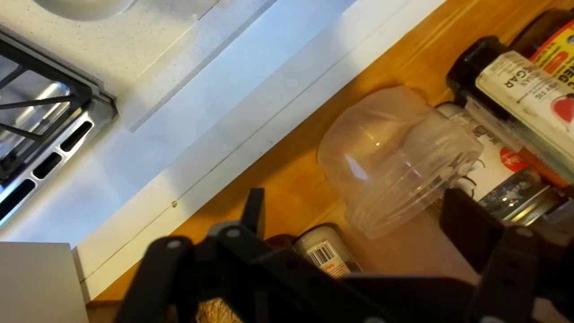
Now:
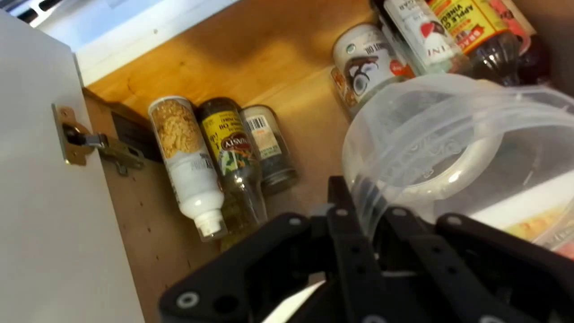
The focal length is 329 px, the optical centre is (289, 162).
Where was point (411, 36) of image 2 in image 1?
[541, 123]
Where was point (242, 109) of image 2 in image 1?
[298, 238]
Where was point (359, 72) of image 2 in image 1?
[457, 174]
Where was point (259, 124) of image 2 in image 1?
[325, 257]
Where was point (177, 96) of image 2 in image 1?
hidden
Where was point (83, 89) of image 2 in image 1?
[92, 301]
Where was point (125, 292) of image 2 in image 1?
out of view
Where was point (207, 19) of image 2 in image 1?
[242, 176]
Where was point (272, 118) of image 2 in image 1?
[337, 239]
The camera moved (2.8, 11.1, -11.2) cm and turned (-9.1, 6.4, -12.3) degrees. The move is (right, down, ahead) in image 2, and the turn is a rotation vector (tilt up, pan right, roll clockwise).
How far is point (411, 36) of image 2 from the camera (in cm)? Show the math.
Match in image 1: (541, 123)
Lens distortion: small
Corrected for the turn = (541, 123) rotated by (9.1, -6.4, 12.3) degrees = (499, 122)
Disparity in x = 499 − 411 = 88 px
Pixels from centre = 499 − 289 = 210 px
Depth = (focal length × move right − pixels from centre × move ahead) ÷ disparity = (329 × 2.8 − 210 × (-11.2)) ÷ 88 = (921.2 − (-2352)) ÷ 88 = 3273.2 ÷ 88 = 37.2 cm
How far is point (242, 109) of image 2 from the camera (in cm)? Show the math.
Match in image 1: (298, 238)
Lens distortion: small
Corrected for the turn = (298, 238) rotated by (9.1, -6.4, 12.3) degrees = (251, 181)
Disparity in y = 181 − 109 = 72 px
Pixels from centre = 181 − 162 = 19 px
Depth = (focal length × move down − pixels from centre × move ahead) ÷ disparity = (329 × 11.1 − 19 × (-11.2)) ÷ 72 = (3651.9 − (-212.8)) ÷ 72 = 3864.7 ÷ 72 = 53.7 cm
